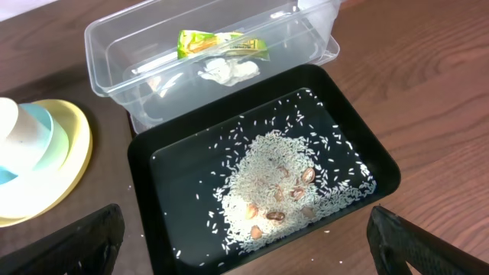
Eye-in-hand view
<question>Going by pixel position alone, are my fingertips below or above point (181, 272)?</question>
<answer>Above.</answer>
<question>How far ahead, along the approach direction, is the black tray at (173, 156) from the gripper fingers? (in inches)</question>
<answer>8.5in forward.</answer>
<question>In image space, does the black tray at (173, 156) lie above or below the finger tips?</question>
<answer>Above.</answer>
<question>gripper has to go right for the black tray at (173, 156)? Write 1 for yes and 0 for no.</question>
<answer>0</answer>
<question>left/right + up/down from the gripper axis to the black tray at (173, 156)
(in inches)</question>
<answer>3.6in left / 3.5in down.</answer>
